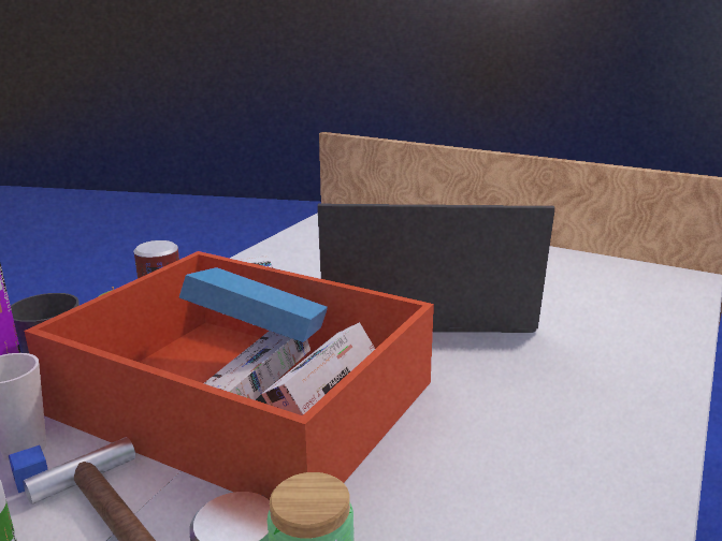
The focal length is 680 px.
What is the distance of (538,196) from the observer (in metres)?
1.401

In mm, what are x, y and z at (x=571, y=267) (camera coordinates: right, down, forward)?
(410, -5, 1316)

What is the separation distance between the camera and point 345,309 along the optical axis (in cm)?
95.5

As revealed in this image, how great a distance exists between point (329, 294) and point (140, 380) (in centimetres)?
29.6

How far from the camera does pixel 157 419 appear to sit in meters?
0.764

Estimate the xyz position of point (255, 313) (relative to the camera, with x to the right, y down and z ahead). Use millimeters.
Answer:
(-132, 54, 860)

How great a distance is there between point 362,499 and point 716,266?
90.9 cm

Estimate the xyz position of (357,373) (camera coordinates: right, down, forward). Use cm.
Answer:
(-0.4, 11.0, 73.6)

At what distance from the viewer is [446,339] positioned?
1.053 meters

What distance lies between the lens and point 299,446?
26.22 inches

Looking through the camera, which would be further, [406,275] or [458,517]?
[406,275]

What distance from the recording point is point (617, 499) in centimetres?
72.0

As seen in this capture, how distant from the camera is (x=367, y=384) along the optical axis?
0.759 meters

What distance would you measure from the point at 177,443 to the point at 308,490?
0.224 meters

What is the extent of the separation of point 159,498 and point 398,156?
98.0 cm

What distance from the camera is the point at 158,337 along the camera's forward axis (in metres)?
1.020

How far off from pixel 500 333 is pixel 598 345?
0.151m

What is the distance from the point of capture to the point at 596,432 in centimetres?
83.0

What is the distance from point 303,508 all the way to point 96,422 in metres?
0.363
